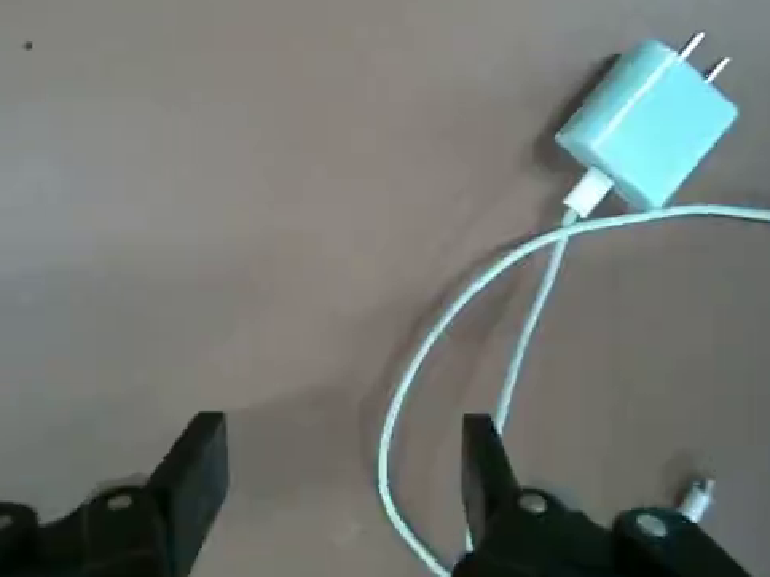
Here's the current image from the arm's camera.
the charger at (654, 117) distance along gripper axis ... 6.1 centimetres
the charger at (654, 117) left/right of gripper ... right
